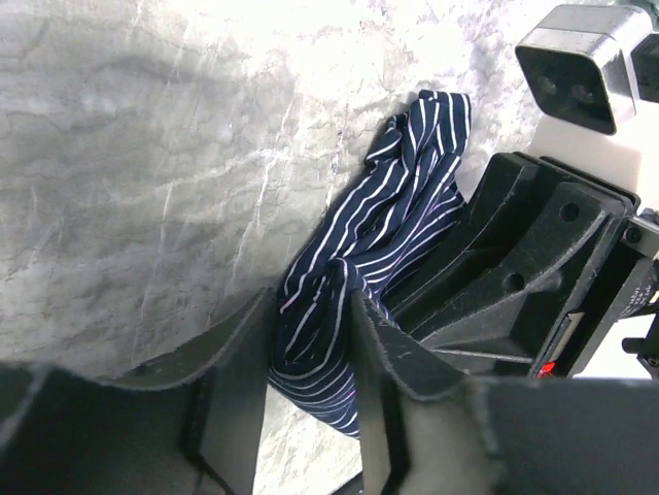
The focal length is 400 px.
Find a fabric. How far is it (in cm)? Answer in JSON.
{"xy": [372, 241], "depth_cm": 16.8}
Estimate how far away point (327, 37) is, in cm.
13.6
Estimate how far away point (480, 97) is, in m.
0.22
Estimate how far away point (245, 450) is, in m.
0.10
